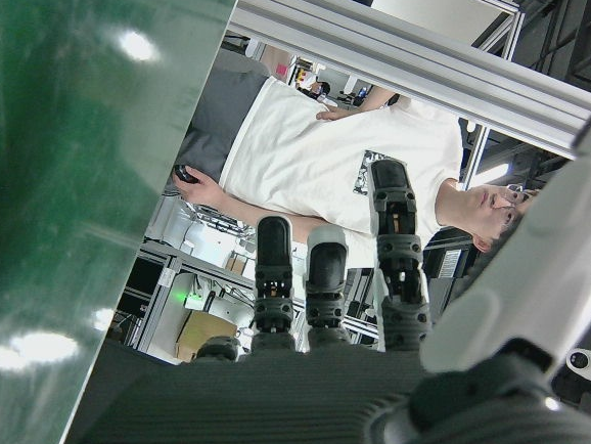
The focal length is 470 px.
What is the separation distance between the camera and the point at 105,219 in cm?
16.0

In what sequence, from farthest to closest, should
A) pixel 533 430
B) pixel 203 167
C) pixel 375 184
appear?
pixel 203 167 > pixel 375 184 > pixel 533 430

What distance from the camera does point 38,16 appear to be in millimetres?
85

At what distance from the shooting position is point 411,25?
18.98 inches

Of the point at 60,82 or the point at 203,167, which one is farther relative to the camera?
the point at 203,167

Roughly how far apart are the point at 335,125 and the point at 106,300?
1.11 m

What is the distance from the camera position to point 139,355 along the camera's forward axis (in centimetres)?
54.1

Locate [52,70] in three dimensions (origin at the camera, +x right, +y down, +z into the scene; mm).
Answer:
(-49, -31, 95)

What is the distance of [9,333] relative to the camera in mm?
119

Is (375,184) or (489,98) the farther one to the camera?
(489,98)

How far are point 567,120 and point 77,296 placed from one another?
0.48m

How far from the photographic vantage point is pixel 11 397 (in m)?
0.14

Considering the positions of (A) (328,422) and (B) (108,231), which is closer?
(A) (328,422)

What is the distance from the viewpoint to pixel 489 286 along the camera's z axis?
7.6 centimetres

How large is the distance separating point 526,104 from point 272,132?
0.83 meters

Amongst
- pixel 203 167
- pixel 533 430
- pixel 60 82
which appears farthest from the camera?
pixel 203 167

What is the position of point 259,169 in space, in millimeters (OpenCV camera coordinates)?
(-95, -137, 1236)

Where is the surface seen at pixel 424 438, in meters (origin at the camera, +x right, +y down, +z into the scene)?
(0.017, 0.029, 0.064)

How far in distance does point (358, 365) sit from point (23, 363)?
0.334 feet

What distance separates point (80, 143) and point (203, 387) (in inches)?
2.82

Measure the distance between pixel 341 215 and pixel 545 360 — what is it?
4.005ft

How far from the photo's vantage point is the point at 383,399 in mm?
80

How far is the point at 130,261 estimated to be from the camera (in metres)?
0.22
